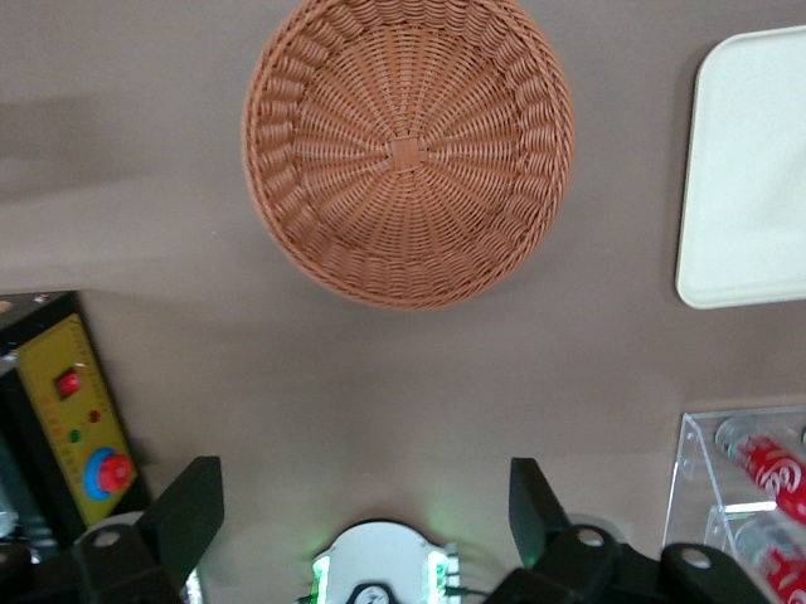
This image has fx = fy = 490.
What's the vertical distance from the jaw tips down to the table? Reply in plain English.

The tips are 0.373 m up.

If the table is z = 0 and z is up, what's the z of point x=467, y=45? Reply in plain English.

It's 0.015 m up.

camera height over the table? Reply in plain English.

The camera is at 0.503 m.

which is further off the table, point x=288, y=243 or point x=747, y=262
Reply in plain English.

It's point x=288, y=243.

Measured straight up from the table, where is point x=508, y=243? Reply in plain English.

Its height is 0.041 m.

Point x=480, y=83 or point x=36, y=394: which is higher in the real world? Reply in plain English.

Point x=36, y=394 is higher.

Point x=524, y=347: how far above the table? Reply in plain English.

Its height is 0.000 m.

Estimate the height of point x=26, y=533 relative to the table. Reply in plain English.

It's 0.140 m up.

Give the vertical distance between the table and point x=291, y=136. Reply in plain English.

It's 0.017 m up.

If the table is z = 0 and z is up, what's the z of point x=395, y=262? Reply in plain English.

Its height is 0.017 m.

